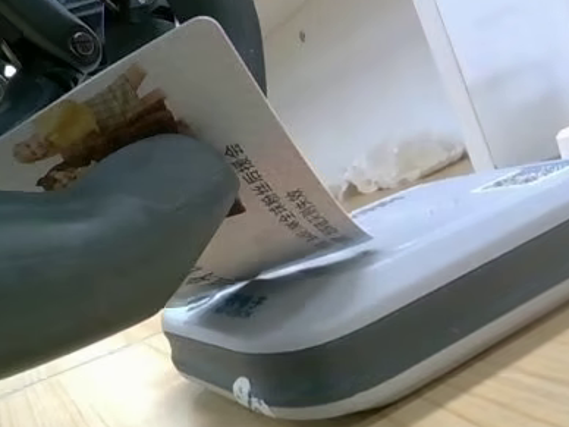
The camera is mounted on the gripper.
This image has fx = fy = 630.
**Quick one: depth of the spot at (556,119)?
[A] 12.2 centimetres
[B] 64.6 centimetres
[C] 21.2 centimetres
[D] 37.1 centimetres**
D

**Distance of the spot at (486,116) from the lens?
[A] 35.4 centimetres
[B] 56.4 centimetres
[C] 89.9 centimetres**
A

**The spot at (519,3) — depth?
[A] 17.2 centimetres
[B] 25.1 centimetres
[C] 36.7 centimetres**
C

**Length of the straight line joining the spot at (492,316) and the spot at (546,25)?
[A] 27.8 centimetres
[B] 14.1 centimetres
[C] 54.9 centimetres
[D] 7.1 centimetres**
A

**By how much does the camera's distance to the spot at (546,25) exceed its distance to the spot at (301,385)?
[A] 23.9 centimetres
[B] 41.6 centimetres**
A

